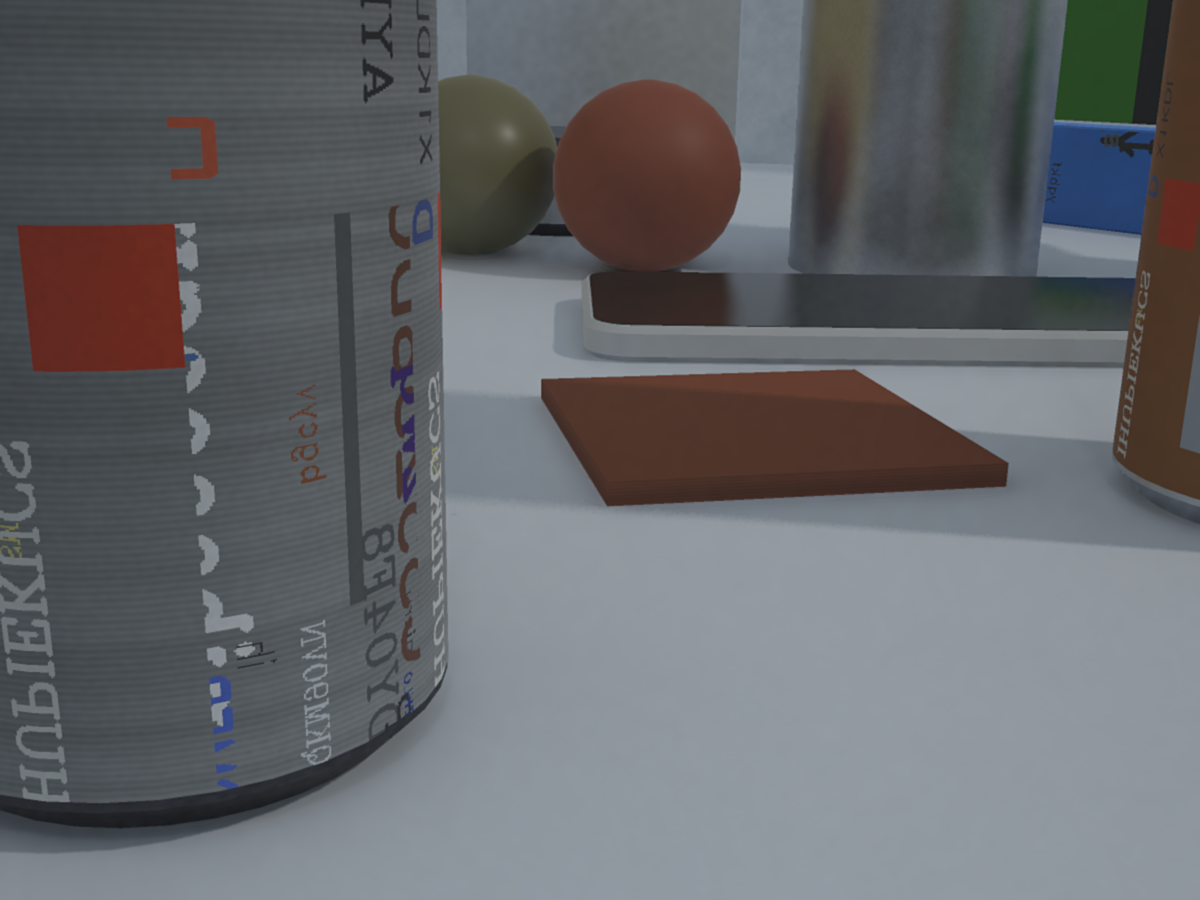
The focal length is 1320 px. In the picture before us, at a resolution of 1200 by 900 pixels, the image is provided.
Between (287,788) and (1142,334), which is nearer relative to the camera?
(287,788)

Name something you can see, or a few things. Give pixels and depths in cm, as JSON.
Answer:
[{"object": "mug", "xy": [924, 136], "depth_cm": 37.2}]

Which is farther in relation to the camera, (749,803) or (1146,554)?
(1146,554)

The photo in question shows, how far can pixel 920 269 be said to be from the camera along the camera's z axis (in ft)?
1.255

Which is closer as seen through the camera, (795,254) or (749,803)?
(749,803)

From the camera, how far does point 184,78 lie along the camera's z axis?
93mm

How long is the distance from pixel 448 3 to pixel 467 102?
334.2 cm

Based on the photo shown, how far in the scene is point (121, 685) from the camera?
4.12 inches

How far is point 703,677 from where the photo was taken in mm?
142

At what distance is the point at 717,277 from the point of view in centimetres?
34.6

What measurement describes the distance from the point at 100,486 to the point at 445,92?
32.5 centimetres

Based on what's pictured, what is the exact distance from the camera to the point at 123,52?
0.300 ft

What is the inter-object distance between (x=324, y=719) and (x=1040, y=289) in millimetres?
269

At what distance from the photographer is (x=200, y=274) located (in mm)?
98

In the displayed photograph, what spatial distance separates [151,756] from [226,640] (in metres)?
0.011

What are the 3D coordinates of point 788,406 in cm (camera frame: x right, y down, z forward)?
(3.4, -0.8, 23.7)

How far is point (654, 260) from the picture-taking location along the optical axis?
38.8cm

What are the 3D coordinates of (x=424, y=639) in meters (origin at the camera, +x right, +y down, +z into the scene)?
(-0.016, 0.018, 0.124)
